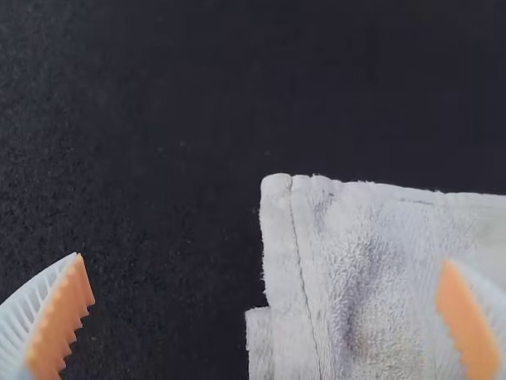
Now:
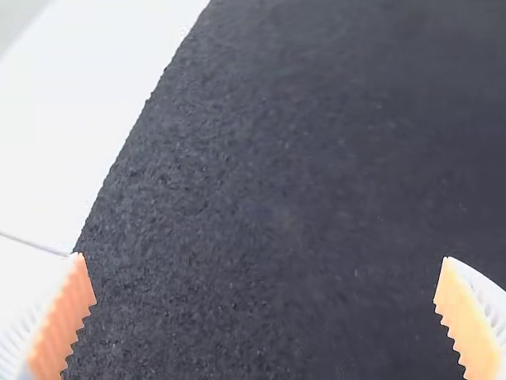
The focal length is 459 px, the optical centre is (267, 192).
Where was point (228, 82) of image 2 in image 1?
out of view
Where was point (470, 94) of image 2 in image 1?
out of view
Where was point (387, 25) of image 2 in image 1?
out of view
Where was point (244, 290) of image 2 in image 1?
[62, 176]
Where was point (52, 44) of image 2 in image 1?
out of view
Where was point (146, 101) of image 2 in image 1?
out of view
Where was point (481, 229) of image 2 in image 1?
[321, 90]
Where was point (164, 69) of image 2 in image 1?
out of view
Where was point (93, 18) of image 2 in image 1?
out of view
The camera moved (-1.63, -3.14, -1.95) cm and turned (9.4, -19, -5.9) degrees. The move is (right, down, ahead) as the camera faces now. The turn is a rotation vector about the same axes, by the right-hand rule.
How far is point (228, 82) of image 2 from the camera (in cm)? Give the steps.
In image 1: out of view, so can't triangulate
Estimated depth ≈ 33.2 cm
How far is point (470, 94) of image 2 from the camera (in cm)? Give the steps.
In image 1: out of view, so can't triangulate
Estimated depth ≈ 30.9 cm
